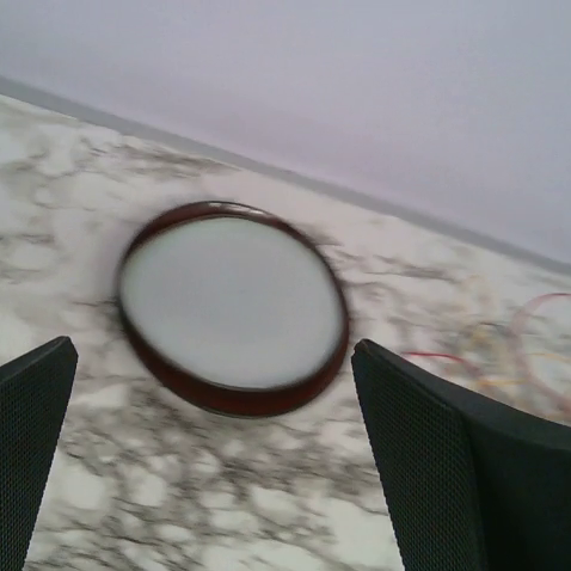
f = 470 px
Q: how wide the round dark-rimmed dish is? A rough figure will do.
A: around 8 in
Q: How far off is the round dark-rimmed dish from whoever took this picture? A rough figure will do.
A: around 13 in
